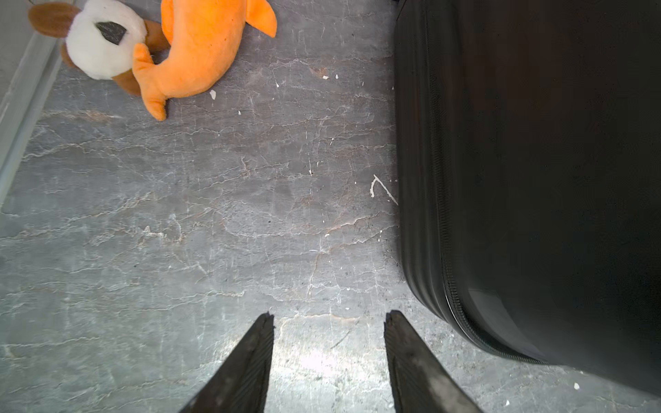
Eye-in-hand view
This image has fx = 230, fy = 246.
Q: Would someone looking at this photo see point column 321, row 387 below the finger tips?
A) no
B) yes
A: B
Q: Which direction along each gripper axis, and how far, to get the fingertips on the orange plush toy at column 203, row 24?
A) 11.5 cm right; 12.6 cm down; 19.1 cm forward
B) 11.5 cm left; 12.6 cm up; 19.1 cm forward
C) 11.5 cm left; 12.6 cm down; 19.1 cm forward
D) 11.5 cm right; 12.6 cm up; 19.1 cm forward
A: B
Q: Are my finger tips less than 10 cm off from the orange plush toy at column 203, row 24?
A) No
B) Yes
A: A
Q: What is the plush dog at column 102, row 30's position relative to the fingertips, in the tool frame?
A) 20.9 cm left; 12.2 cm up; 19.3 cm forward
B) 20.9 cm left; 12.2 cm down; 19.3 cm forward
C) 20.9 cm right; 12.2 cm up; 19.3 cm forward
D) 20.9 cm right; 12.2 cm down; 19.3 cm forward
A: A
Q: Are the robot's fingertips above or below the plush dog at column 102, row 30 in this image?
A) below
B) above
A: A
